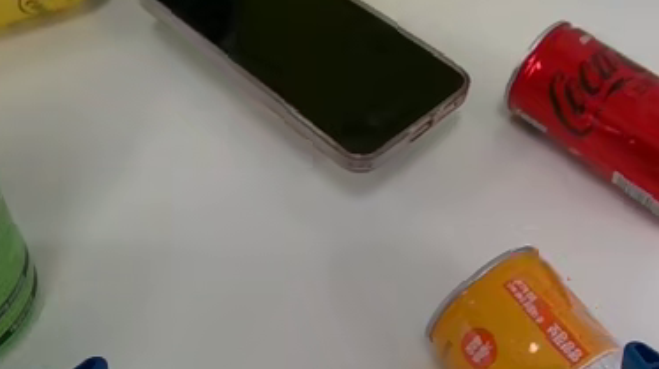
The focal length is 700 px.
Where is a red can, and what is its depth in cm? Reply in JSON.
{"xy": [647, 138], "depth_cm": 30.3}
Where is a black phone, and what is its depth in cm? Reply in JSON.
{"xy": [359, 87], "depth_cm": 31.0}
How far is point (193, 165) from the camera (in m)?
0.322
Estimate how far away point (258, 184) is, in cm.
31.8
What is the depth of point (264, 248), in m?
0.295
